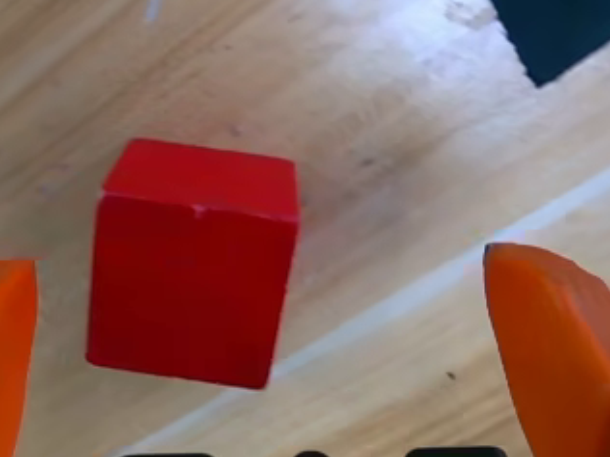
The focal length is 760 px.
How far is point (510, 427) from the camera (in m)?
0.21
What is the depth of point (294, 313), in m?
0.20
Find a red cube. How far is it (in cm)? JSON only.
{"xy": [197, 224], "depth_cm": 14.7}
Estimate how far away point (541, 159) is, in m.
0.18
